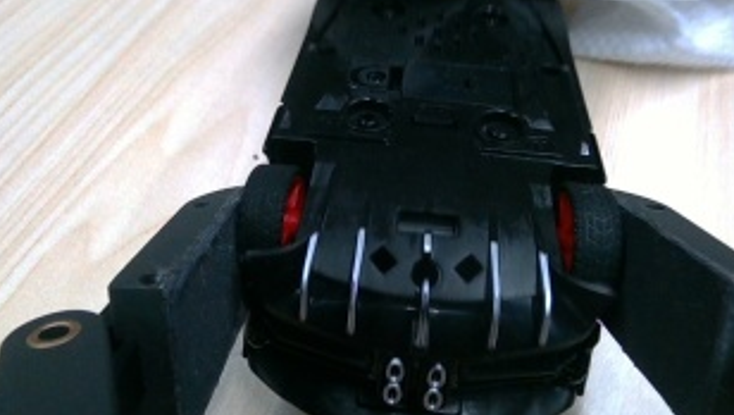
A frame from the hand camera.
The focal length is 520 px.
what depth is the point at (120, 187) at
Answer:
approximately 149 mm
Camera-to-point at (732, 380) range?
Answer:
approximately 65 mm
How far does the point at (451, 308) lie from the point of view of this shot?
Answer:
approximately 74 mm
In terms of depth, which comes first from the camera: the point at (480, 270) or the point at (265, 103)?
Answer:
the point at (480, 270)
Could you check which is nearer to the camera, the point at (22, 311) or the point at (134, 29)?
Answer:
the point at (22, 311)
